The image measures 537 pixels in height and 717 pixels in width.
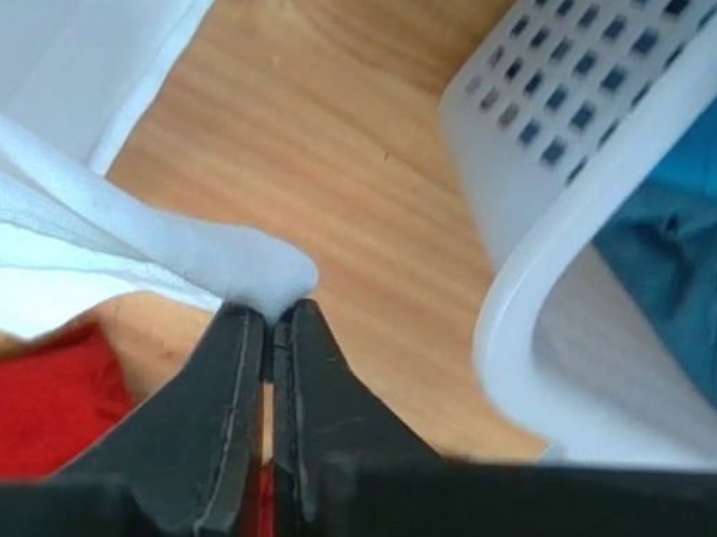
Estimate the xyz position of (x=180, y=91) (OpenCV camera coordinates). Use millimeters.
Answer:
(-50, -50, 249)

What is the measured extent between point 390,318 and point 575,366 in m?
0.113

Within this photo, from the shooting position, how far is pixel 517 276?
188mm

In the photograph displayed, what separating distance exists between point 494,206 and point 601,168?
0.055m

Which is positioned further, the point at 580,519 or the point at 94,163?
the point at 94,163

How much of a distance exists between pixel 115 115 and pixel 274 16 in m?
0.052

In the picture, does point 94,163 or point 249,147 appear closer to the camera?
point 94,163

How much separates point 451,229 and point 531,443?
14.3cm

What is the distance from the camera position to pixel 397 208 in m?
0.309

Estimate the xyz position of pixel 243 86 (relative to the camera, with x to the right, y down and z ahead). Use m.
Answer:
(-0.033, -0.053, 0.256)

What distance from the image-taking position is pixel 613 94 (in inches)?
8.17

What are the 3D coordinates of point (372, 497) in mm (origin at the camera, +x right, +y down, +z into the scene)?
(0, 8, 34)

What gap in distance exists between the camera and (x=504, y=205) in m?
0.228

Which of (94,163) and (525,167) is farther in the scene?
(94,163)

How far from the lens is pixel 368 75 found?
272 millimetres

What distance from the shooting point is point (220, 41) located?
24.5 cm

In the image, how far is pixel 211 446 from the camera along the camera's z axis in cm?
8.4

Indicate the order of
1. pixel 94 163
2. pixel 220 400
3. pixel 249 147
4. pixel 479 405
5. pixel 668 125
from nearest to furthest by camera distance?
pixel 220 400 < pixel 668 125 < pixel 94 163 < pixel 249 147 < pixel 479 405

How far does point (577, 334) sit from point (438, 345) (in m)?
0.113

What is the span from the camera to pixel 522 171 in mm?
224

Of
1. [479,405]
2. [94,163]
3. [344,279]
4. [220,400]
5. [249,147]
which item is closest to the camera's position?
[220,400]

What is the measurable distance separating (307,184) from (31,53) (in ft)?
0.321

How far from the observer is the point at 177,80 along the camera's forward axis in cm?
24.6
